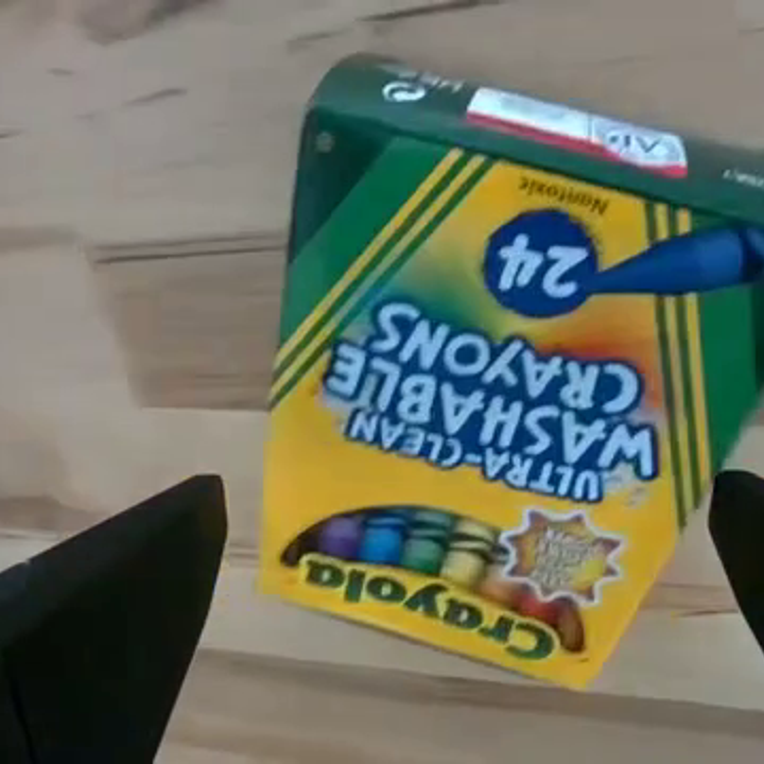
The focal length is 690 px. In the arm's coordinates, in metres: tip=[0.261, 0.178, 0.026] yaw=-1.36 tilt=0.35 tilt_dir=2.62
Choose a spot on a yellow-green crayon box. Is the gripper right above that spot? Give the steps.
Yellow-green crayon box: at (537, 383)
Going straight down, the gripper lands at: (480, 494)
Gap right in the picture ≈ 0.007 m
Gap up in the picture ≈ 0.021 m
Picture right, in the arm's axes = (cos(yaw), sin(yaw)) = (cos(-1.36), sin(-1.36)) = (0.209, -0.978)
Picture up, in the arm's axes = (-sin(yaw), cos(yaw)) = (0.978, 0.209)
Move = gap right × picture right + gap up × picture up = 0.007 × (0.209, -0.978) + 0.021 × (0.978, 0.209) = (0.022, -0.002) m
Target = tip + move = (0.261, 0.178) + (0.022, -0.002) = (0.283, 0.176) m
Length of the move = √(0.022² + (-0.002)²) = 0.022 m
Lined up (within 0.02 m)? 0.022 ≥ 0.02, so no
